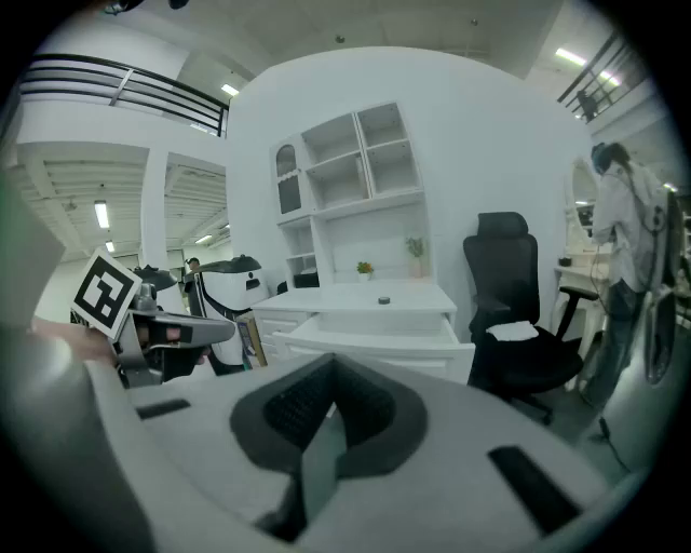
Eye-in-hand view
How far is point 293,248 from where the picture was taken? It's about 124.0 centimeters away.
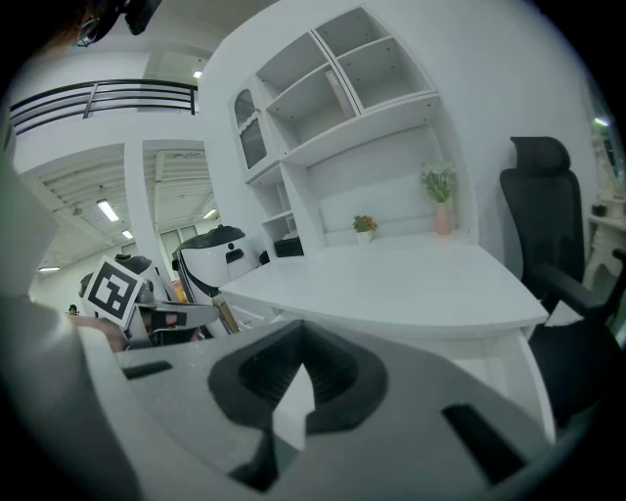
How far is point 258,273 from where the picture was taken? It's about 70.8 centimeters away.
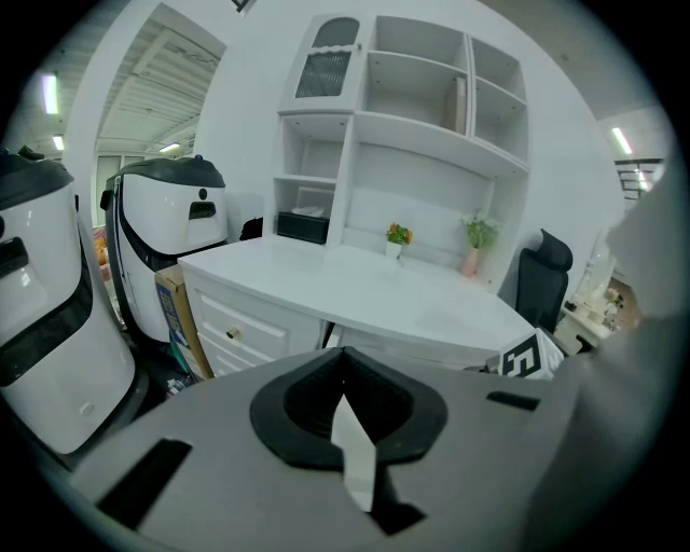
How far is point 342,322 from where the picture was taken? It's about 24.8 centimeters away.
